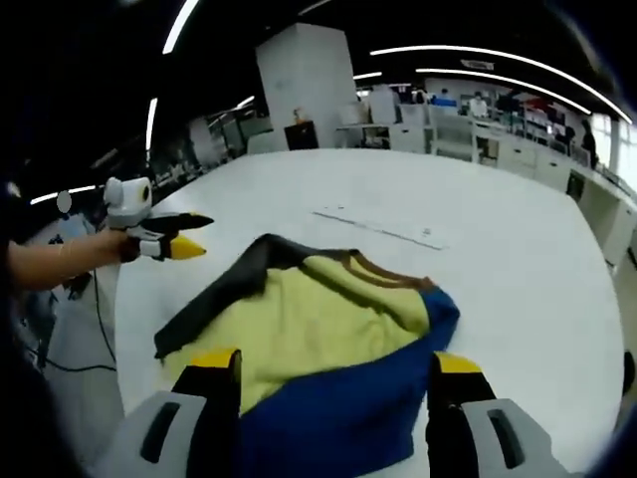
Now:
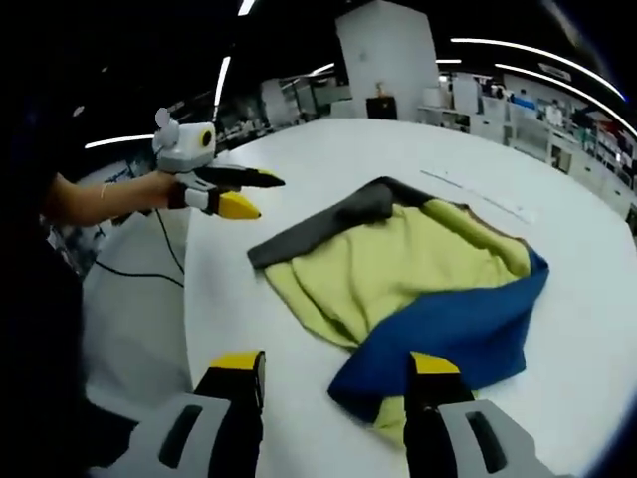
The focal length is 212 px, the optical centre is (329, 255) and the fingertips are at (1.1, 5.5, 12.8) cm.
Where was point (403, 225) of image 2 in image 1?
[279, 293]
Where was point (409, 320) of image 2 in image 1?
[273, 412]
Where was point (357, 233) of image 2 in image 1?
[237, 309]
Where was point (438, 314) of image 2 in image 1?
[306, 402]
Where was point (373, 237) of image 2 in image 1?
[250, 312]
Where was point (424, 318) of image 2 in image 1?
[290, 408]
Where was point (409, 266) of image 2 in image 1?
[279, 345]
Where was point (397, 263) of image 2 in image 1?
[267, 342]
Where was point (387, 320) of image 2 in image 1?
[248, 414]
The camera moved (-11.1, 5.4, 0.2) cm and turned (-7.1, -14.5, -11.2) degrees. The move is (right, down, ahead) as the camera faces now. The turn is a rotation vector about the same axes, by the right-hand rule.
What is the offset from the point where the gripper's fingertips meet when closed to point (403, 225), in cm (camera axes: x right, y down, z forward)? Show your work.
In image 1: (279, 293)
Lens distortion: too large to triangulate
Estimated depth ≈ 29.6 cm
Right of the camera ≈ 10.8 cm
Down from the camera ≈ -4.4 cm
From the fingertips = (right, down, depth) − fingertips = (10.8, -4.4, 29.6) − (1.1, 5.5, 12.8) = (9.7, -9.9, 16.8) cm
Between the fingers? no
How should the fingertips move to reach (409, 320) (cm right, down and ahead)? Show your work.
In image 1: (273, 412)
Lens distortion: too large to triangulate
Estimated depth ≈ 16.9 cm
Right of the camera ≈ 6.9 cm
Down from the camera ≈ 5.6 cm
From the fingertips = (right, down, depth) − fingertips = (6.9, 5.6, 16.9) − (1.1, 5.5, 12.8) = (5.8, 0.1, 4.1) cm
Between the fingers? no
